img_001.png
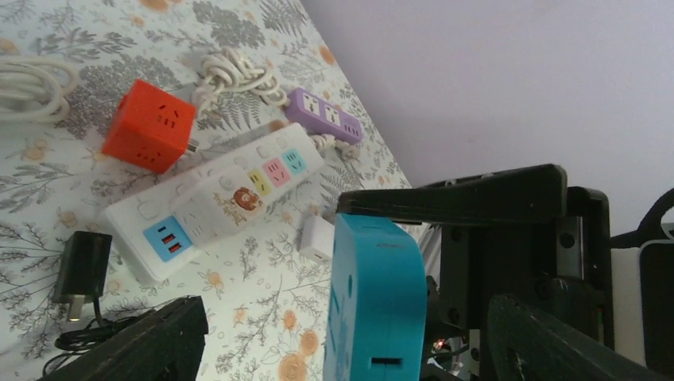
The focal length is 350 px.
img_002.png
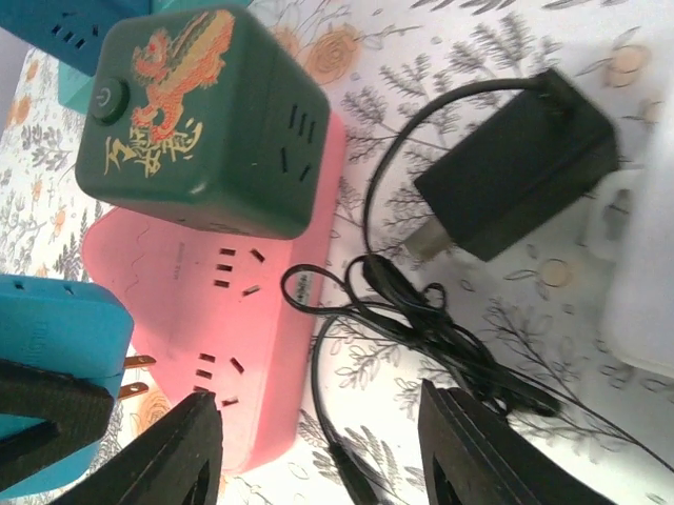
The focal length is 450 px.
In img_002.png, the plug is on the right.
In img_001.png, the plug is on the left.
